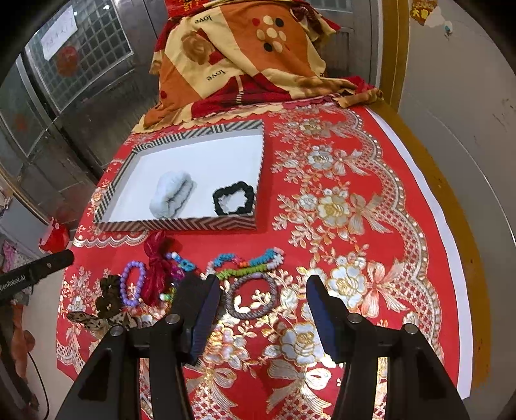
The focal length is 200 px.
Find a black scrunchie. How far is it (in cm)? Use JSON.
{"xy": [241, 185], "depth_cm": 29.6}
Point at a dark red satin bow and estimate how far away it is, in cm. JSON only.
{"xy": [158, 270], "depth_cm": 22.9}
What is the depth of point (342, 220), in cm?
25.4
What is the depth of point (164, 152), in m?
0.406
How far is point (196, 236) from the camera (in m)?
0.278
